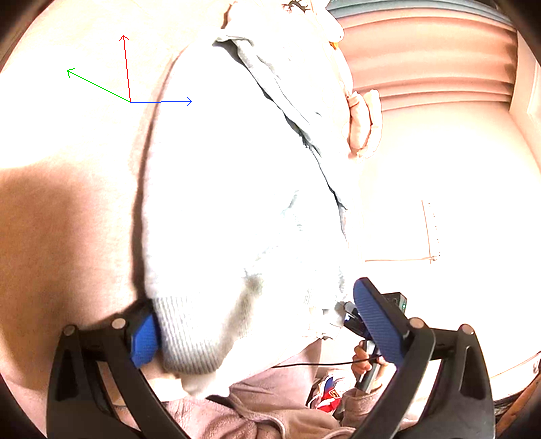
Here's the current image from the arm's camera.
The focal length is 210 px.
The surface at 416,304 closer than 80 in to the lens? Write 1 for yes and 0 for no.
1
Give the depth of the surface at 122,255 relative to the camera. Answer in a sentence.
I'd say 3.0 in.
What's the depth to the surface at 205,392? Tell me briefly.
3.1 in.
